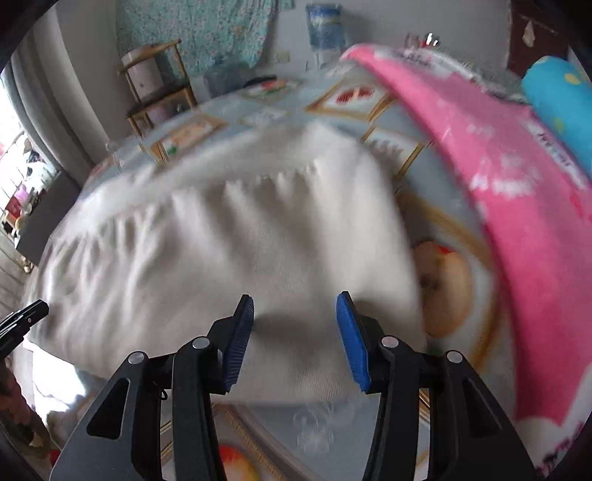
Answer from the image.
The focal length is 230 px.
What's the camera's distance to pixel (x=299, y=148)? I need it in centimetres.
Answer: roughly 21.4 cm
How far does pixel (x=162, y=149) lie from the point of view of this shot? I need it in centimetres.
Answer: roughly 32.8 cm
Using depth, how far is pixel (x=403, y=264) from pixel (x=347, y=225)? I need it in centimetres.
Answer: roughly 4.7 cm
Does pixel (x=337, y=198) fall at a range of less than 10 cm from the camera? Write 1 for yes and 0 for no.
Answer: 0
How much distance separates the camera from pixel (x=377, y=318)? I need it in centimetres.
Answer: roughly 10.9 cm
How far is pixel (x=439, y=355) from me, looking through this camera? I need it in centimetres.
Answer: roughly 10.8 cm
